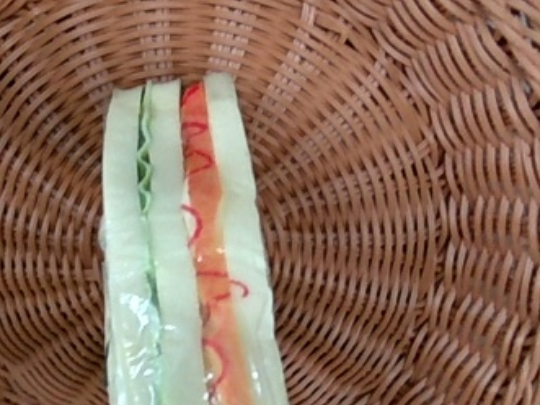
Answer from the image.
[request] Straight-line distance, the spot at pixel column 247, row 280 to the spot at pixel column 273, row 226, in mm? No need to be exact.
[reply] 81 mm
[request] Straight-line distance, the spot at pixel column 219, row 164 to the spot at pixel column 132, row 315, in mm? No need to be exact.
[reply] 57 mm
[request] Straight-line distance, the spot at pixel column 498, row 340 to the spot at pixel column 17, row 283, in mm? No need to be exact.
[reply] 199 mm
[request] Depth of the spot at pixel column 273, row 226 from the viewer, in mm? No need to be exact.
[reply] 267 mm
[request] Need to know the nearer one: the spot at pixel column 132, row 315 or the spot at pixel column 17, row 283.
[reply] The spot at pixel column 132, row 315
